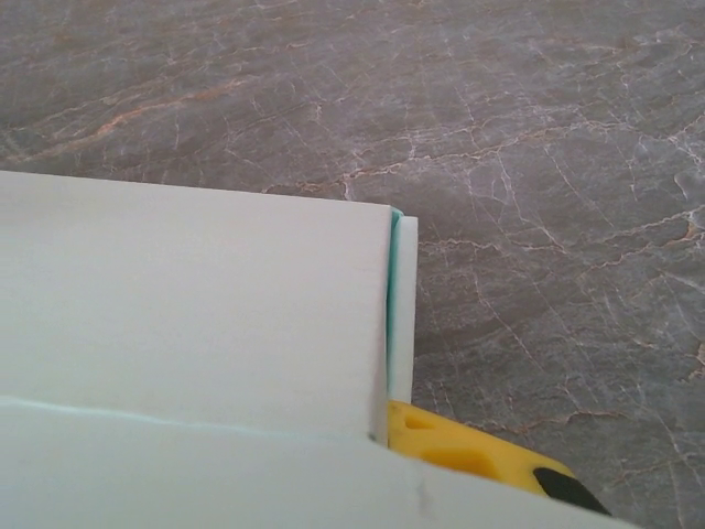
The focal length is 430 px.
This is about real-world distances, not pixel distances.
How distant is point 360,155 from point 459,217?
60mm

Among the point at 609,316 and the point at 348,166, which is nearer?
the point at 609,316

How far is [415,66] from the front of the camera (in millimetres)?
245

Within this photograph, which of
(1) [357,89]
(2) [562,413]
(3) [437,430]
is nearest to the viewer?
(3) [437,430]

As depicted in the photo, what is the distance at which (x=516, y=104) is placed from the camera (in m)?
0.215

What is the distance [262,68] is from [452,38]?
0.117 meters

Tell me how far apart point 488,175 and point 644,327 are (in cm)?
8.6

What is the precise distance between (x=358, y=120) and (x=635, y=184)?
13.1 cm

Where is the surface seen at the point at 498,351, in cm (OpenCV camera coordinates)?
(4.8, 3.0, 14.5)

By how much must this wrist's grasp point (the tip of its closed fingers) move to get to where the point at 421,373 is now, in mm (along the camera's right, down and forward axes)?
(21, 3, 51)

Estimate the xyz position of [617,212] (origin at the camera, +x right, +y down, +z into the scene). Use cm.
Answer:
(10.4, -1.9, 17.1)

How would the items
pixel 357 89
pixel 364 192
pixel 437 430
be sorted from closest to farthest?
1. pixel 437 430
2. pixel 364 192
3. pixel 357 89

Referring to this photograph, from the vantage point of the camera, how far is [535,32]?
0.249 m

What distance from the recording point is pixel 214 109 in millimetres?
247

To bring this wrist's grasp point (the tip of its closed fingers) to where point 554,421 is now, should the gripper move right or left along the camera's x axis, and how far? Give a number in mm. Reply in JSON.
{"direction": "right", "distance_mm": 60}

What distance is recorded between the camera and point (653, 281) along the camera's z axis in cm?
15.2

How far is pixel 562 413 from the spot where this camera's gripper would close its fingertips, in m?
0.075

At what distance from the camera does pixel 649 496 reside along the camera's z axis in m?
0.117

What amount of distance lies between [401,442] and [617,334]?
4.22 inches

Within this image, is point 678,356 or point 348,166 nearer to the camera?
point 678,356

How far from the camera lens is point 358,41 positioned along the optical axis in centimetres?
26.8

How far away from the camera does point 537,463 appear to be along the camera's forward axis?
0.214ft

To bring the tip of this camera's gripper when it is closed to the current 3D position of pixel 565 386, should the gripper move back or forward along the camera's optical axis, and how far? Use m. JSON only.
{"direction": "forward", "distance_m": 0.043}

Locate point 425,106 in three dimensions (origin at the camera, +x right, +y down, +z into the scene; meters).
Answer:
(0.036, -0.080, 0.224)

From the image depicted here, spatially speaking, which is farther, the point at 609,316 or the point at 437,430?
the point at 609,316

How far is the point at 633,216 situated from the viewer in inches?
6.63

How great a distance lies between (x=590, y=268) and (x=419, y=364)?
0.074m
